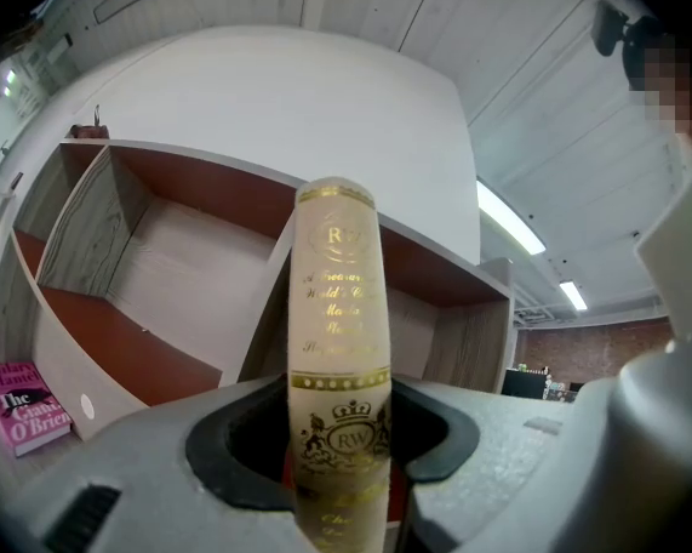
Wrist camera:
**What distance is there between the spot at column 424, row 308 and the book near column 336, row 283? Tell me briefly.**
About 0.254 m apart.

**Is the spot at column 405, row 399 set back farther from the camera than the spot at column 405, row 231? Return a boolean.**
false

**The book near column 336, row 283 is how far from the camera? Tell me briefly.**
The book near column 336, row 283 sits about 0.084 m away.

